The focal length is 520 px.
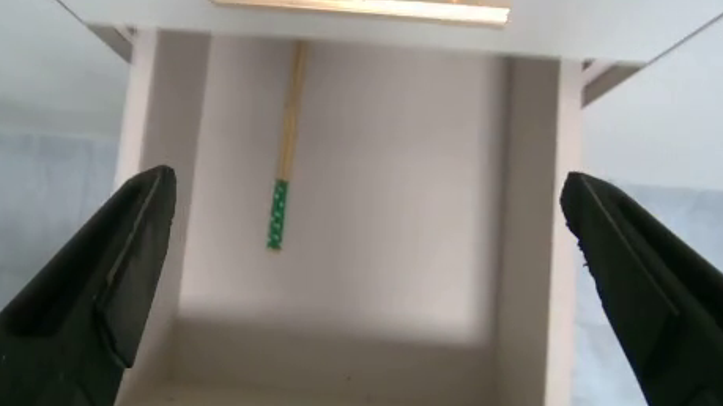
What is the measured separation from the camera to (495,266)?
1.701ft

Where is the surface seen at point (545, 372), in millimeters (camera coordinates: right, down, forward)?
(135, 124, 385)

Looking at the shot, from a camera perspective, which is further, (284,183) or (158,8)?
(284,183)

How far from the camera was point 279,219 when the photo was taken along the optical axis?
52.7 centimetres

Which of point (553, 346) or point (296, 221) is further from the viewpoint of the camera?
point (296, 221)

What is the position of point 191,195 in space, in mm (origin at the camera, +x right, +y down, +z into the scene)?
(-176, -7, 524)

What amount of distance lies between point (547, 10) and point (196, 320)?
1.358ft

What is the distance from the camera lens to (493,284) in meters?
0.517

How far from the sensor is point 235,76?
54.2 cm

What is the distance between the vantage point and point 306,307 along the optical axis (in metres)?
0.517

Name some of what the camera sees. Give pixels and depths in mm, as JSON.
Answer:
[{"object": "open drawer", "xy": [536, 230], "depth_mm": 435}]

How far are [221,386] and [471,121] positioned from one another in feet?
1.197

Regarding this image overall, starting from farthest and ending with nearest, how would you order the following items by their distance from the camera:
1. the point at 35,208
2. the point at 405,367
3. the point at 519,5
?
1. the point at 35,208
2. the point at 405,367
3. the point at 519,5

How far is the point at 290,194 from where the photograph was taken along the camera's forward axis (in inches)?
21.02

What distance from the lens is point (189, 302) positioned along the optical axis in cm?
51.2

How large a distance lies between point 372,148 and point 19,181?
0.702 m

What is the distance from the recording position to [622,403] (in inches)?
35.10

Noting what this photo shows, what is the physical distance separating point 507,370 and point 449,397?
66mm
